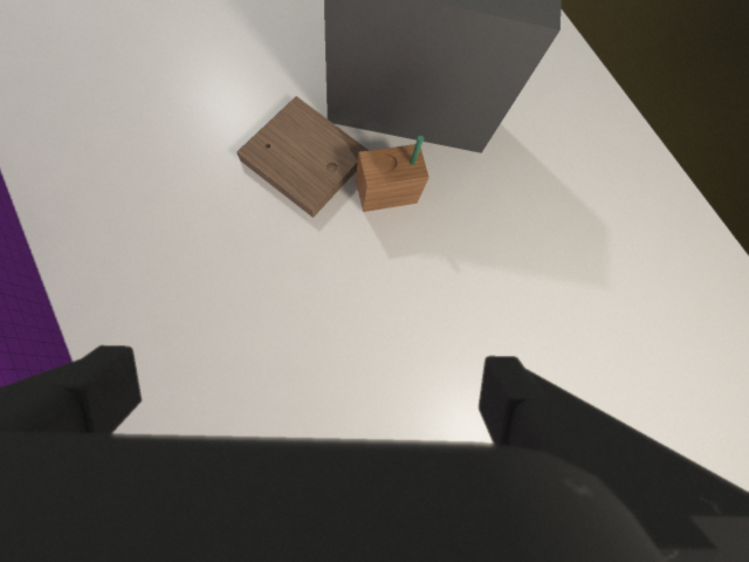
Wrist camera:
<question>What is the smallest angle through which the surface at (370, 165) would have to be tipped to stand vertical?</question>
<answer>90°</answer>
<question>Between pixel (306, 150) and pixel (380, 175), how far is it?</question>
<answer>9.5 cm</answer>
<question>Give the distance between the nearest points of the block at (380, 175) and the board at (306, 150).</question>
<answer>0.7 cm</answer>
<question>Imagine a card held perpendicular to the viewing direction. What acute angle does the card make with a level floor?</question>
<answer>16°</answer>
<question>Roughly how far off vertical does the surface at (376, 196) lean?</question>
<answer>0°</answer>
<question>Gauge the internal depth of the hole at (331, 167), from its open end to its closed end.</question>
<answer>0.3 cm</answer>
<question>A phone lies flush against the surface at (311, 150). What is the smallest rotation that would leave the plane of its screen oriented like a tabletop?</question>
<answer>0°</answer>
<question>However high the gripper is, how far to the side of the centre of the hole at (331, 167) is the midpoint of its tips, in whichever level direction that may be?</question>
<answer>21.4 cm</answer>
